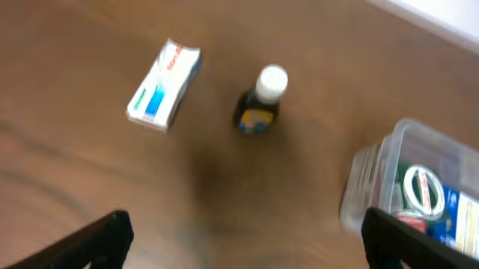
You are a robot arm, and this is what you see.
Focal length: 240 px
Which would turn out longer in real life, the white cap seen at (272,83) or the bottle? -> the bottle
Across the image, toward the white toothpaste box seen at (162,89), which way does the white cap seen at (272,83) need to go? Left or right? -> left
what's the camera-frame offset from the bottle seen at (257,110) to the white toothpaste box seen at (162,89) (left/right, up/down, forward/back)? -> left by 12.0 centimeters, up by 3.1 centimeters, forward by 2.9 centimeters
